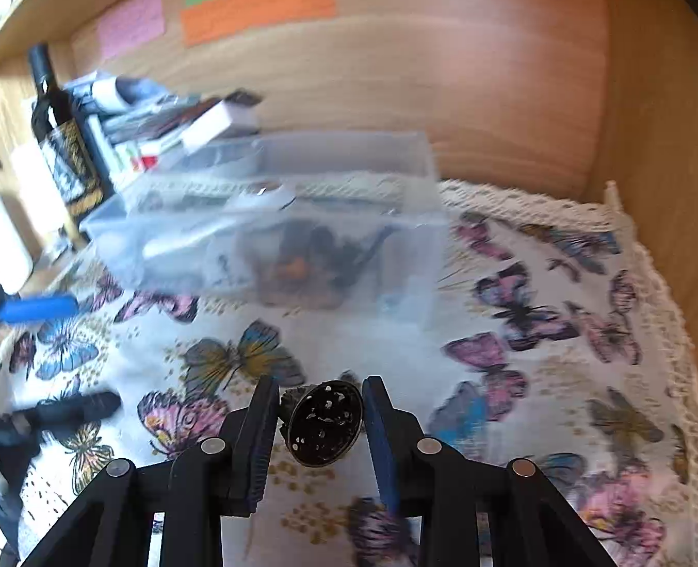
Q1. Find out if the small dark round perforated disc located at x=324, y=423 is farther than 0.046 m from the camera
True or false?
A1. True

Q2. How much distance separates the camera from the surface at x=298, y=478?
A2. 0.124 m

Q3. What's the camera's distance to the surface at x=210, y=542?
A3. 0.041 m

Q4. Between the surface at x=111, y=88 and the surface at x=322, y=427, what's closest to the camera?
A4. The surface at x=322, y=427

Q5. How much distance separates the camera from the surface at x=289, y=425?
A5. 0.101 m

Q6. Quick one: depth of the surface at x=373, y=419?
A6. 0.094 m

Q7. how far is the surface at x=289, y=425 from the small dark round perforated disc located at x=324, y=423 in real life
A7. 0.013 m

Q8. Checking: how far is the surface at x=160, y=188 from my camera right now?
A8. 0.327 m

